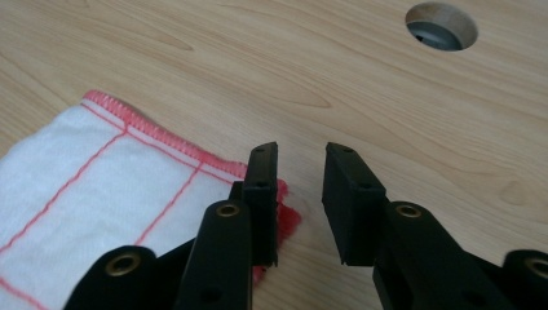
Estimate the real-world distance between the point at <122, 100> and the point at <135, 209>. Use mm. They're about 75 mm apart.
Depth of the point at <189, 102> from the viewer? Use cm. 16.7 cm.
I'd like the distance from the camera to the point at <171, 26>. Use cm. The point at <171, 26> sits about 19.6 cm away.
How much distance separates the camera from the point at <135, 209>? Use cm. I'd estimate 12.8 cm.
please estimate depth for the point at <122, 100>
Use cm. 16.7 cm.
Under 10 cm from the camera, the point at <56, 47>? no
